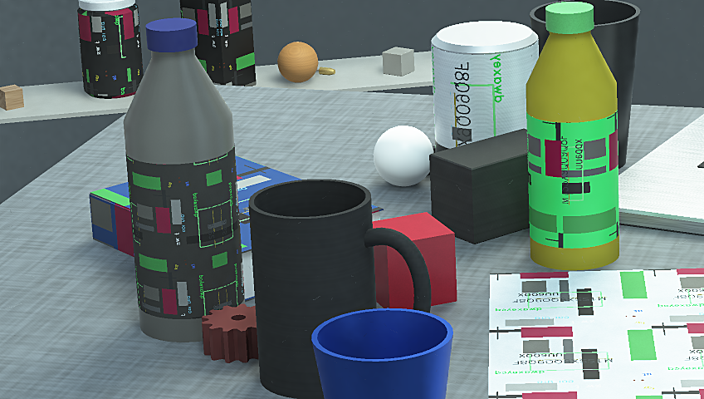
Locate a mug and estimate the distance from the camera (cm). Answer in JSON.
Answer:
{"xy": [315, 272], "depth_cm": 139.1}

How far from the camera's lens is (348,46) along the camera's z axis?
565.6cm

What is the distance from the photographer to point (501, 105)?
170.7cm

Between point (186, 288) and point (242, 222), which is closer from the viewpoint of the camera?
point (186, 288)

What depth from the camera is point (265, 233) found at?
1.40 metres

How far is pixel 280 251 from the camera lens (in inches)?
54.78

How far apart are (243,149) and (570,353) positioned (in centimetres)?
47.7

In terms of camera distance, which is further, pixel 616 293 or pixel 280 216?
pixel 616 293

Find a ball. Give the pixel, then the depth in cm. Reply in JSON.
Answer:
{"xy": [403, 155], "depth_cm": 174.2}

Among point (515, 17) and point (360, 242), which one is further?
point (515, 17)

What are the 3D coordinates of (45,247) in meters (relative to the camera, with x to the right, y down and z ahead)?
(-0.207, 0.032, 1.683)

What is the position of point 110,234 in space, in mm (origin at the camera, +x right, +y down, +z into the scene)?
(-162, 24, 1674)

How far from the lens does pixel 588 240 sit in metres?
1.58

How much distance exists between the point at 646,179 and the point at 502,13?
4176mm

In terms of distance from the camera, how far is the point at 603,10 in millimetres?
1795

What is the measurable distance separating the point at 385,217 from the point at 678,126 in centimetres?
28.3

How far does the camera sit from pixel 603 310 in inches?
59.94

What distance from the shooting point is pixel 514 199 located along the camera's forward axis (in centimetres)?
165.7

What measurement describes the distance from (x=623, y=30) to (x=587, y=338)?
0.33 m
